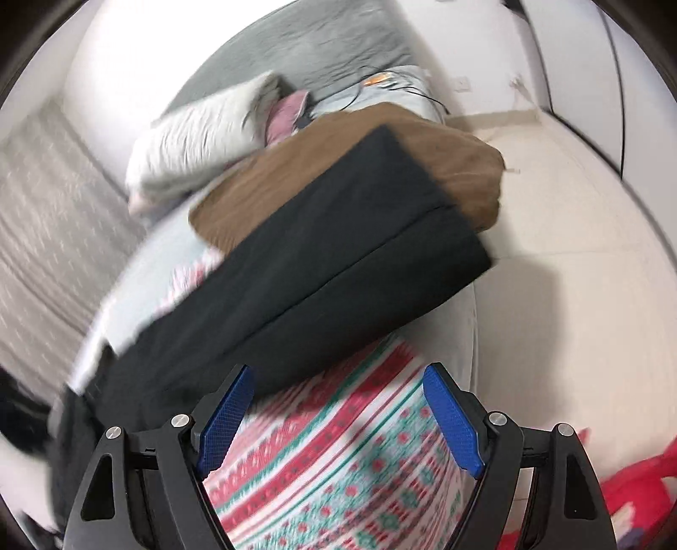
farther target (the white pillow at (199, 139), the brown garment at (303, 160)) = white pillow
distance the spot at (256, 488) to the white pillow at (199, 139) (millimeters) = 1241
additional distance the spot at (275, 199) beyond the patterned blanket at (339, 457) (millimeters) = 193
